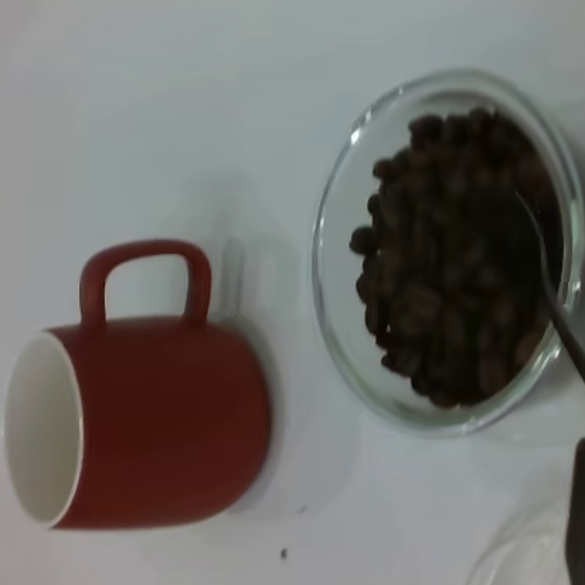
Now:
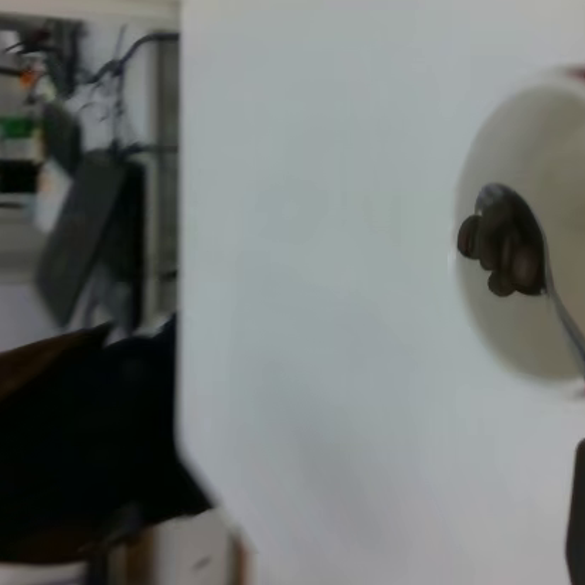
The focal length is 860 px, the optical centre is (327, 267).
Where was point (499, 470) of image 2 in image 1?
out of view
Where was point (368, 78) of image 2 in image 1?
[19, 306]
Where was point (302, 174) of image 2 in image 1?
out of view
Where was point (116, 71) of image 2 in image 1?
out of view
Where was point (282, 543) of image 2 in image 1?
out of view
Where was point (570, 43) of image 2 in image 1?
[132, 295]
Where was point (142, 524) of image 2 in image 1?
out of view
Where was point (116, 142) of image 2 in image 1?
out of view
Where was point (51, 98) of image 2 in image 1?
out of view
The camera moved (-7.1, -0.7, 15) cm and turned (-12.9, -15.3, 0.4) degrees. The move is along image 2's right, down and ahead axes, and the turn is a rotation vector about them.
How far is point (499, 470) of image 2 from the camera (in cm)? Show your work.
Same point in image 1: out of view, so can't triangulate
Estimated depth: about 38.0 cm
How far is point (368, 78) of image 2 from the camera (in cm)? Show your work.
Same point in image 1: (19, 306)
Lens distortion: small
Without the rotation = (19, 306) rotated by (12.9, 15.3, -0.4) degrees = (259, 114)
Disparity in x = 259 - 368 = -109 px
Pixels from centre = 259 - 327 = -68 px
Depth = (focal length * move right - pixels from centre * move ahead) / disparity = (860 * (-7.1) - (-68) * 15) / (-109) = (-6106 - (-1020)) / (-109) = -5086 / (-109) = 46.7 cm
